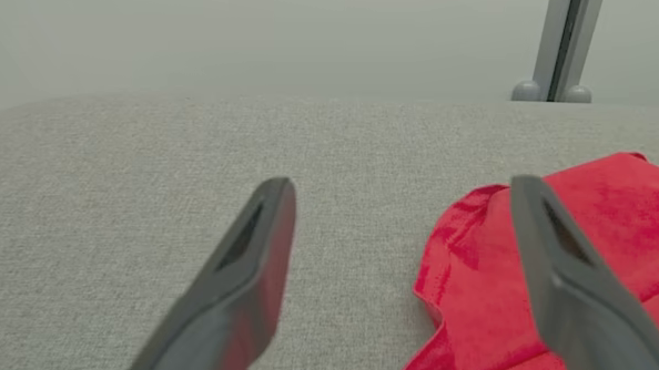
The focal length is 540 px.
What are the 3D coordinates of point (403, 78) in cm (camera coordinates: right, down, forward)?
(10.6, -15.4, 77.3)

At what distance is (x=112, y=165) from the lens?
0.37 m

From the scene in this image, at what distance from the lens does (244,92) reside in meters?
0.81

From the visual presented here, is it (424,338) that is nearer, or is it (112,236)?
(424,338)

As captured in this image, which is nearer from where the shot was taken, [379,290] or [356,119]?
[379,290]

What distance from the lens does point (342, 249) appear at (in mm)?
286

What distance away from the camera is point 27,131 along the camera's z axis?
1.385 ft

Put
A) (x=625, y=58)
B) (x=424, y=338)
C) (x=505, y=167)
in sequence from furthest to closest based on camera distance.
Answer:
1. (x=625, y=58)
2. (x=505, y=167)
3. (x=424, y=338)

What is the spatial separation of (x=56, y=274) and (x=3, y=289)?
0.88 inches

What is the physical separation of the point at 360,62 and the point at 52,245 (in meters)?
0.54

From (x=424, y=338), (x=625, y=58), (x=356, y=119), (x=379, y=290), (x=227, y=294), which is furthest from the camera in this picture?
(x=625, y=58)

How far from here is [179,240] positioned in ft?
0.98

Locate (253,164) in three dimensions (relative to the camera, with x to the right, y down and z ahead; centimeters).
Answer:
(-4.7, -1.3, 35.8)

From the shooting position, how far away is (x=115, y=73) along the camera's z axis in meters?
0.81

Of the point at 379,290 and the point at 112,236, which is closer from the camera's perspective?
the point at 379,290

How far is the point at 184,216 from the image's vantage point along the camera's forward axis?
31.7cm

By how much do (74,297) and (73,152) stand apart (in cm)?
14.6

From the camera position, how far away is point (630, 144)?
36.9 centimetres

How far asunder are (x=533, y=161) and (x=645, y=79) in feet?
1.69

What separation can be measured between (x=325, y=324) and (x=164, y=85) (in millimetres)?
640

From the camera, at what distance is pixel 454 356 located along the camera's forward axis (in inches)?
8.20

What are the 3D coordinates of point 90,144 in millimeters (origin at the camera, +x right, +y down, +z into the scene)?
(-160, -28, 395)

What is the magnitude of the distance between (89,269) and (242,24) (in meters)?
0.53
